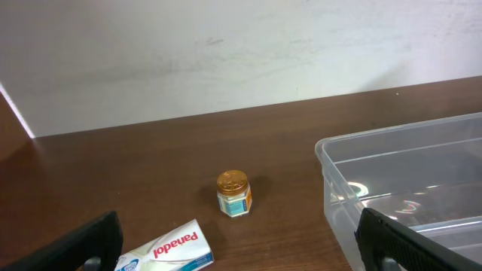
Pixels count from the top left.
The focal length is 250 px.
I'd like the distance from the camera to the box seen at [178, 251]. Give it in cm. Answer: ~25.9cm.
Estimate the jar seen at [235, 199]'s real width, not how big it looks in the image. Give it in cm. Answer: ~4.2cm.
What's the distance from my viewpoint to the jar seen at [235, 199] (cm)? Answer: ~30.7cm.
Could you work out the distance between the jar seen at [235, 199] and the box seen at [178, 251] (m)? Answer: ~0.088m.
